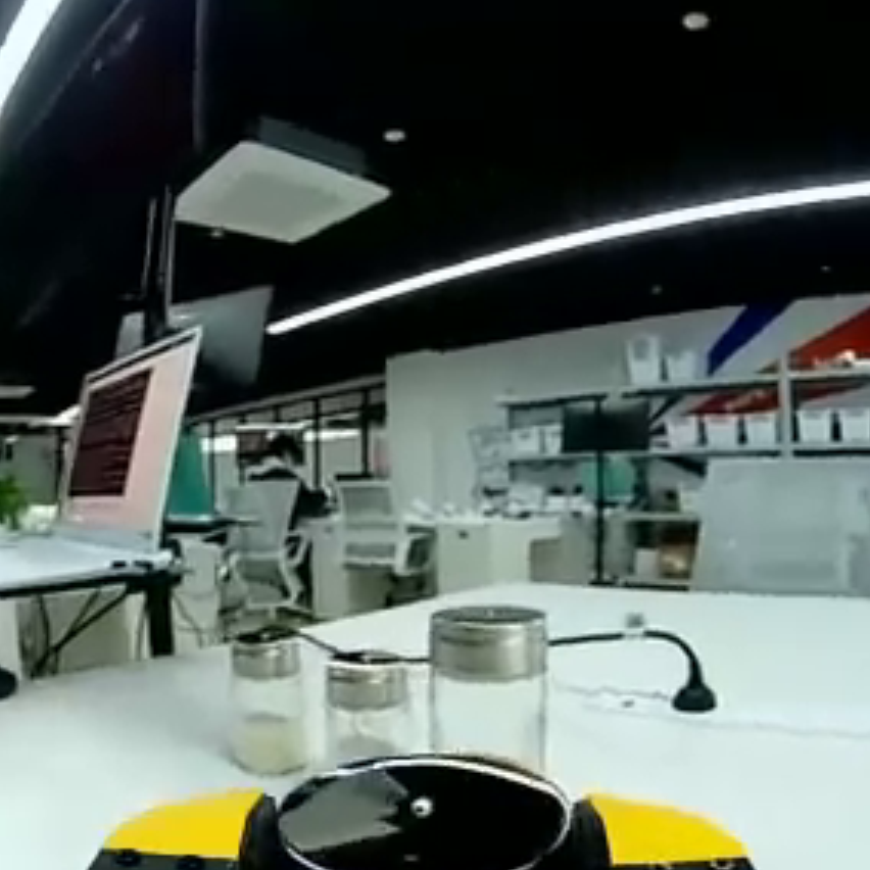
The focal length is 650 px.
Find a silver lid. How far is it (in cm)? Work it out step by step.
Pixel: (491, 641)
Opposite edges: (430, 644), (546, 644)
Apparent size = 546 - 430 = 116 px
True size: about 5.3 cm
Distance from the camera = focal length * true size / apparent size = 650 * 5.3 / 116 = 29.7 cm
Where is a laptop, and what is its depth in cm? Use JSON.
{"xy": [105, 540], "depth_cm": 69.6}
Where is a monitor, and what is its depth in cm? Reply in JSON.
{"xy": [117, 457], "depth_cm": 71.7}
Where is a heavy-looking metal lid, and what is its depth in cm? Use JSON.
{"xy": [424, 865], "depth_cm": 9.6}
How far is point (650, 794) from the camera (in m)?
0.339
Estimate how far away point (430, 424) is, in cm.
569.8
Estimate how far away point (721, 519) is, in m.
1.409
